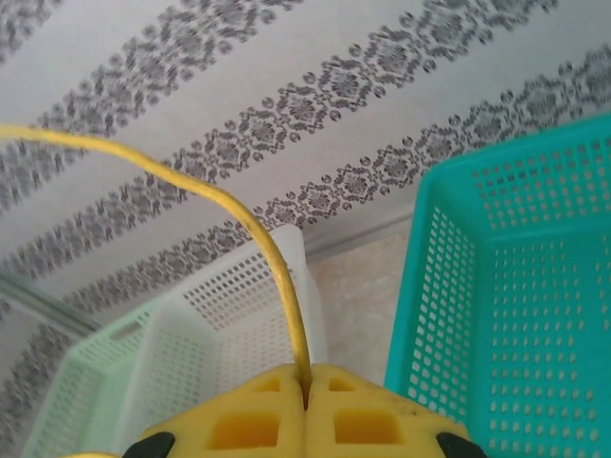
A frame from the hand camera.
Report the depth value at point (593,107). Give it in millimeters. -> 461 millimeters
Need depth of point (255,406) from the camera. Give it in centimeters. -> 7.2 centimeters
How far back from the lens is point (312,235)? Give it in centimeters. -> 64.8 centimeters
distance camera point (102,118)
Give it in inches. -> 21.0 inches
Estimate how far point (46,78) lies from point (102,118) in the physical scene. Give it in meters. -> 0.075 meters
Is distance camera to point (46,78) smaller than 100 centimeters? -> yes
